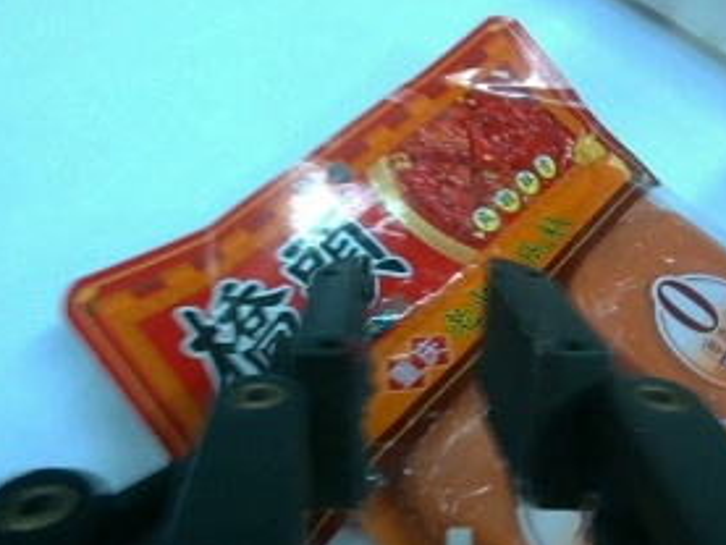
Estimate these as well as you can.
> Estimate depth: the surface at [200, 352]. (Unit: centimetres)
14.5 centimetres from the camera.
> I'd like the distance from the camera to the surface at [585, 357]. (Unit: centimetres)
About 7.4 centimetres from the camera.
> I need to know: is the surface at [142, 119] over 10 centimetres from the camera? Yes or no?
yes
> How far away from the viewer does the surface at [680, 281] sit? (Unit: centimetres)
Roughly 16.4 centimetres.
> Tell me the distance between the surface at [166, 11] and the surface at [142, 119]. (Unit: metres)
Around 0.066 metres.
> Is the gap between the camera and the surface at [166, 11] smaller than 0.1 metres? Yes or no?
no
